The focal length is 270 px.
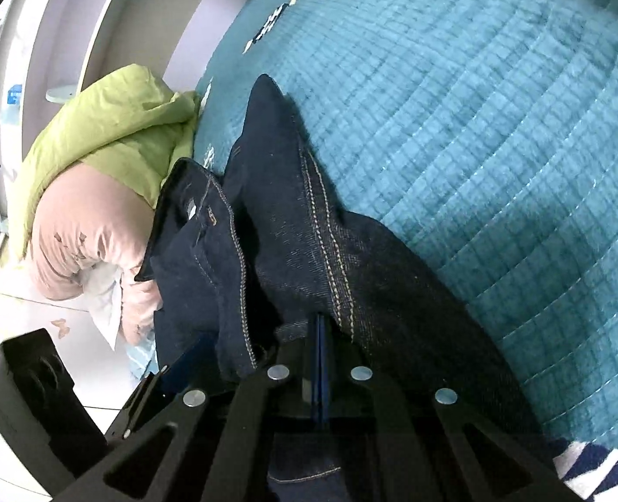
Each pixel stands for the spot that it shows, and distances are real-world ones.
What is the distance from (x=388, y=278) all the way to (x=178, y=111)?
58.7 cm

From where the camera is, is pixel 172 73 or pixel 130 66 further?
pixel 172 73

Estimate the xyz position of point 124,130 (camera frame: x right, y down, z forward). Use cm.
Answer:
(-37.0, -23.9, 40.4)

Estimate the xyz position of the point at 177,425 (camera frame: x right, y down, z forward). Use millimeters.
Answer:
(-36, 47, 55)

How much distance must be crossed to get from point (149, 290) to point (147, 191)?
0.207m

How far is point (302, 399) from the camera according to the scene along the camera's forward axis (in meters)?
0.072

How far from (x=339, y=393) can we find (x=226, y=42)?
0.880 m

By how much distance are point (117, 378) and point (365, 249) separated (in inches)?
42.47

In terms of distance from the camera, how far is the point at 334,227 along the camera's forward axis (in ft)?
0.485

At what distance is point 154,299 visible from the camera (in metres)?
0.518

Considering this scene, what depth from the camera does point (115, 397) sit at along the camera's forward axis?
2.243 feet

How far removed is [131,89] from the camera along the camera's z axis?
414 mm

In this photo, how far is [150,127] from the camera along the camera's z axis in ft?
1.473

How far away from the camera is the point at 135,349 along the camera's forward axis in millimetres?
739

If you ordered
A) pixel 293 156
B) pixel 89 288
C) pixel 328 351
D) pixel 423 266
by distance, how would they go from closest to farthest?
pixel 328 351, pixel 423 266, pixel 293 156, pixel 89 288

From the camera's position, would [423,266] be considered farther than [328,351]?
Yes

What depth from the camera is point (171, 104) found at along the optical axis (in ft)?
1.511
